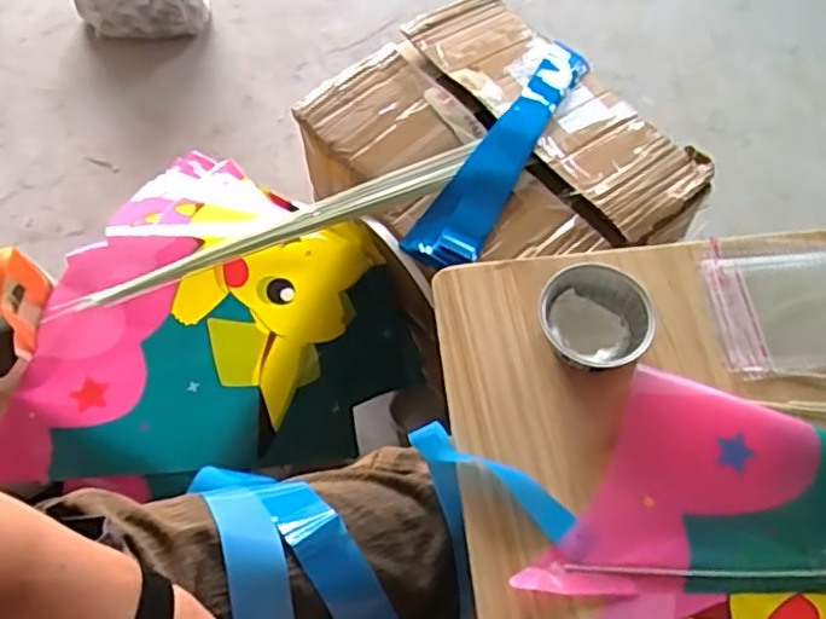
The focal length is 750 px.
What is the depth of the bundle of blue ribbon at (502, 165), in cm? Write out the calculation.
Endpoints: (585, 59), (426, 265)
Physical size ~ 31.1 cm
Size in the image = sqrt((585 - 426)**2 + (265 - 59)**2) = 260 px
Distance = focal length * physical size / size in the image = 750 * 31.1 / 260 = 89.7 cm
